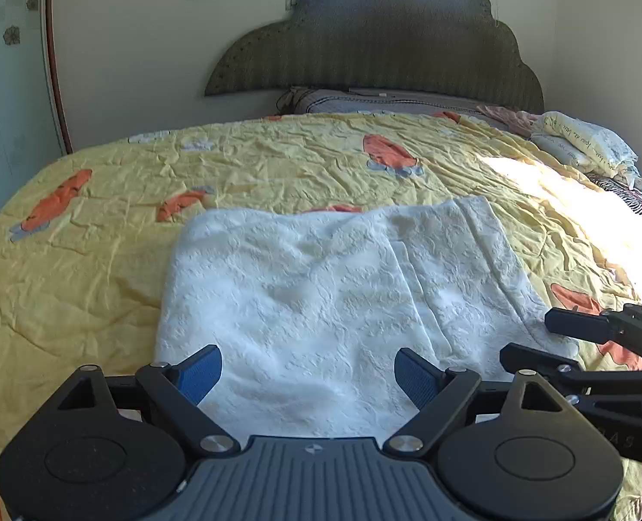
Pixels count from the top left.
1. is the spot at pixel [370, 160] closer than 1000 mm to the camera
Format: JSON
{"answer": true}
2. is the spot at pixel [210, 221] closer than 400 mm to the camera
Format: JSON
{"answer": true}
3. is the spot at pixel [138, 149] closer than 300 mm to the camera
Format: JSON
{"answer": false}
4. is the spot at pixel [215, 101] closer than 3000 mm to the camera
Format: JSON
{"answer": true}
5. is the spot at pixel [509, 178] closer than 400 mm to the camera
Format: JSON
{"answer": false}
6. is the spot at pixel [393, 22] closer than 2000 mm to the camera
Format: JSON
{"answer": true}
